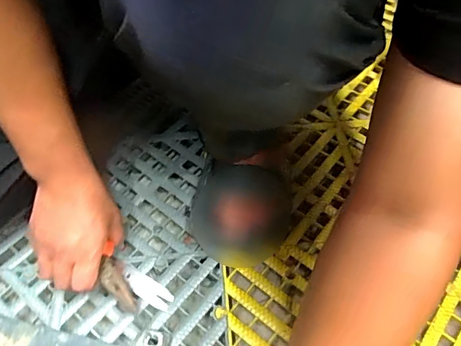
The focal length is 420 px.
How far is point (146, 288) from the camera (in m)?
0.492
